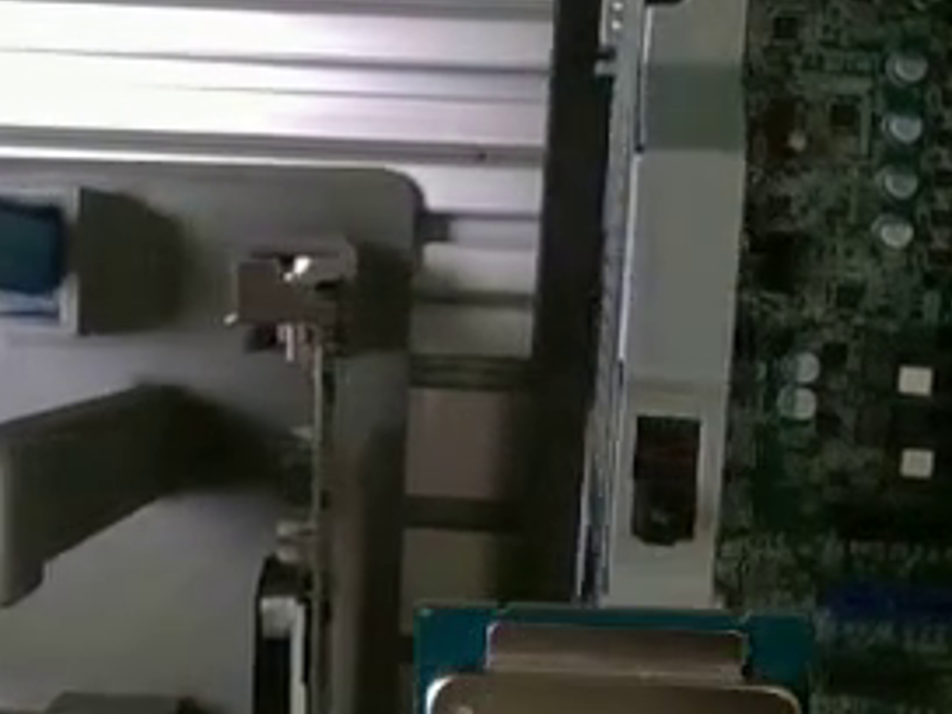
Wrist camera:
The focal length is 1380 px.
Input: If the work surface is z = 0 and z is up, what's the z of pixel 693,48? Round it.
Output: Roughly 6 in.
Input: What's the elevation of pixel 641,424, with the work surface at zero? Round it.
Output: Roughly 7 in.
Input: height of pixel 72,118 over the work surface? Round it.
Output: Roughly 0 in.
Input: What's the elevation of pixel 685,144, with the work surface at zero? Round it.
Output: Roughly 7 in.
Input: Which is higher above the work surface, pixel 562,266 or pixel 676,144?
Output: Pixel 676,144.
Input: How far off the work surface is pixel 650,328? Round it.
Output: Roughly 7 in.
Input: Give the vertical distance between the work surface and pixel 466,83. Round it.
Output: Roughly 0 in.
